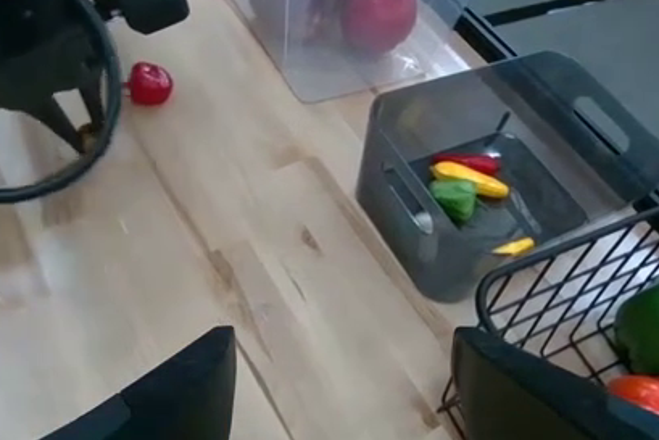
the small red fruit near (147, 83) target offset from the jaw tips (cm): 13.7 to the left, then 4.6 up, then 33.8 forward
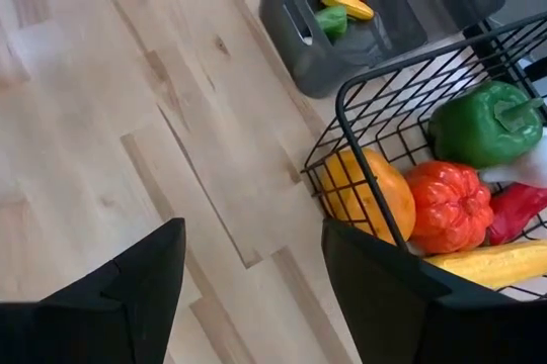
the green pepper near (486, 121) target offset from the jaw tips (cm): 20.5 to the right, then 0.5 up, then 18.0 forward
